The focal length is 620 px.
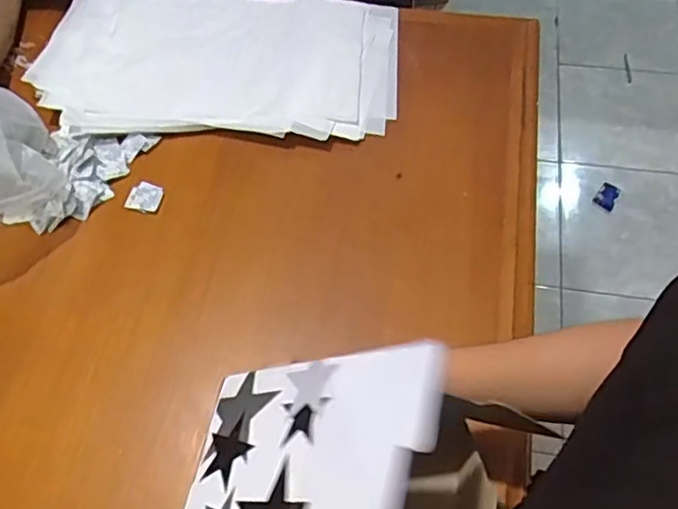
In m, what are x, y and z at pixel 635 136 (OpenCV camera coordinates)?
(0.763, -0.303, 1.574)

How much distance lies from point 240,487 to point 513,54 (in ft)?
2.13

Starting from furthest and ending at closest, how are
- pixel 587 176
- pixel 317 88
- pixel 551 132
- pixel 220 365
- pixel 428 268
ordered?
pixel 551 132, pixel 587 176, pixel 317 88, pixel 428 268, pixel 220 365

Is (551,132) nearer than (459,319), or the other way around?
(459,319)

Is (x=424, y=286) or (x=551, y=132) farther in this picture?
(x=551, y=132)

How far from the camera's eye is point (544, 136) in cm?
168.6

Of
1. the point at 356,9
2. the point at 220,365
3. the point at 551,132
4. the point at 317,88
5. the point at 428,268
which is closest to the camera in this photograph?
the point at 220,365

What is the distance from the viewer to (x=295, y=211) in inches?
27.59

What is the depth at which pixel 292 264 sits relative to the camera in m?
0.68

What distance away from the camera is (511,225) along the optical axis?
72.2 centimetres

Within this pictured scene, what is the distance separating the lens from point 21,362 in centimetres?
63.2

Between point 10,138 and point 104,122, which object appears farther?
point 104,122

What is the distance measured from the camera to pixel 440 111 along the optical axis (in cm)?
79.0

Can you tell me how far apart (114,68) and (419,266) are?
17.83 inches

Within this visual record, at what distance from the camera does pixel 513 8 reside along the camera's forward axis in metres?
2.00

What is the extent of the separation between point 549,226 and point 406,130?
0.81 metres

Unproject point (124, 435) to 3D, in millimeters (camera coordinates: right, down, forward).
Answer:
(-203, 171, 600)

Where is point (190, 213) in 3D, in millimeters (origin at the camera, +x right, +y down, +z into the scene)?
(-168, -46, 716)

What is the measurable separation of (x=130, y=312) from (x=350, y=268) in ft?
0.76

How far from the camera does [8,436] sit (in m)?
0.60

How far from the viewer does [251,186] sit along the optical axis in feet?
2.37

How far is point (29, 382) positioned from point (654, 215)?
139.2 cm
